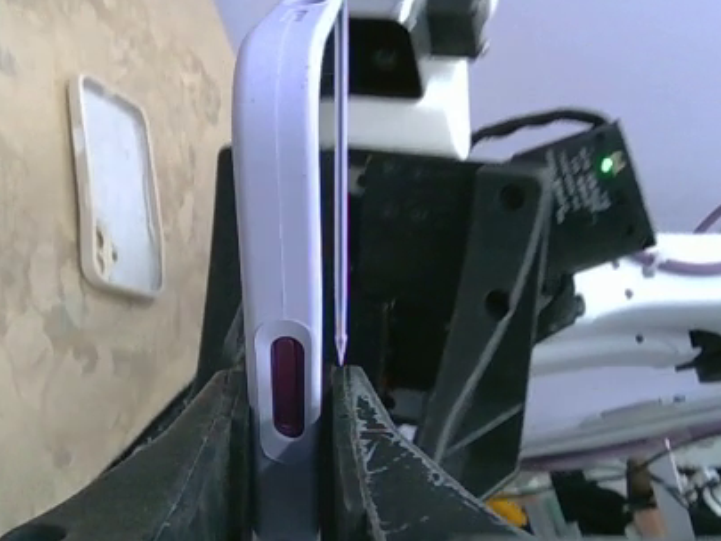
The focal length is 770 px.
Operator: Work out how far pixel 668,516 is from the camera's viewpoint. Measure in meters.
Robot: 0.862m or so.
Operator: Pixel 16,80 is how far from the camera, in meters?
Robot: 0.458m.
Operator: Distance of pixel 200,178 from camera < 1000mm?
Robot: yes
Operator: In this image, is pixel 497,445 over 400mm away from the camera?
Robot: no
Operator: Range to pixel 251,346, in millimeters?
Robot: Pixel 251,346 sits about 114mm away.
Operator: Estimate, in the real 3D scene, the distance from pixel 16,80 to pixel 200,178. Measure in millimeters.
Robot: 199mm or so.
